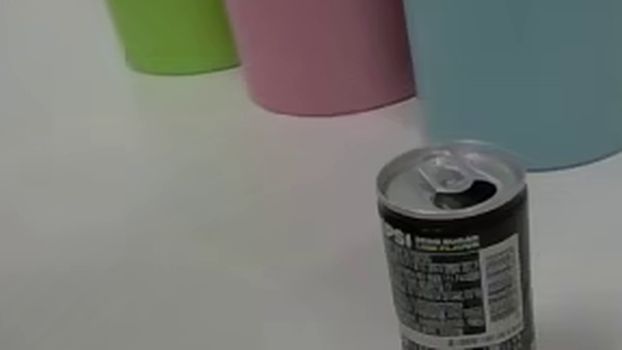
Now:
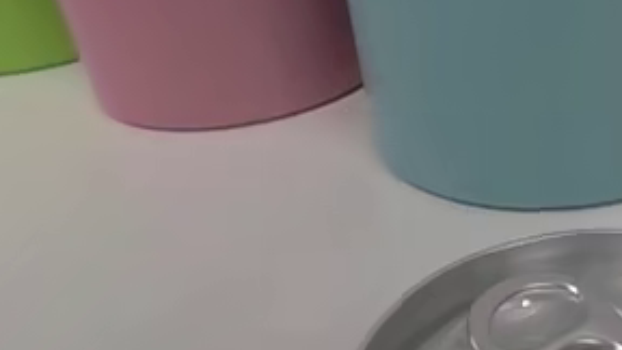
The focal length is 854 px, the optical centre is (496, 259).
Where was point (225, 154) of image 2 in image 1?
[330, 130]
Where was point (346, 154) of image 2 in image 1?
[404, 134]
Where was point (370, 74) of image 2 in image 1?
[419, 85]
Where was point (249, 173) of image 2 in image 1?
[344, 142]
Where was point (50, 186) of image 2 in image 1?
[224, 144]
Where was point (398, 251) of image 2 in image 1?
hidden
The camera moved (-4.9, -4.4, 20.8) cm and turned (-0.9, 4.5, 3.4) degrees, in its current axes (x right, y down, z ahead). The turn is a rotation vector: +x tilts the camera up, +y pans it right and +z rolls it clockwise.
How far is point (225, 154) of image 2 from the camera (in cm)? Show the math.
In image 1: (330, 130)
Lens distortion: small
Corrected for the turn = (330, 130) rotated by (0.9, -4.5, -3.4) degrees = (251, 126)
Parallax in y = 126 - 154 = -28 px
Pixels from centre = 126 - 259 = -133 px
Depth = (focal length * move down - pixels from centre * move ahead) / parallax = (854 * (-4.4) - (-133) * 20.8) / (-28) = (-3757.6 - (-2766.4)) / (-28) = -991.2 / (-28) = 35.4 cm
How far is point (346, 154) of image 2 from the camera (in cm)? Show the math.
In image 1: (404, 134)
Lens distortion: small
Corrected for the turn = (404, 134) rotated by (0.9, -4.5, -3.4) degrees = (327, 126)
Parallax in y = 126 - 154 = -28 px
Pixels from centre = 126 - 259 = -133 px
Depth = (focal length * move down - pixels from centre * move ahead) / parallax = (854 * (-4.4) - (-133) * 20.8) / (-28) = (-3757.6 - (-2766.4)) / (-28) = -991.2 / (-28) = 35.4 cm
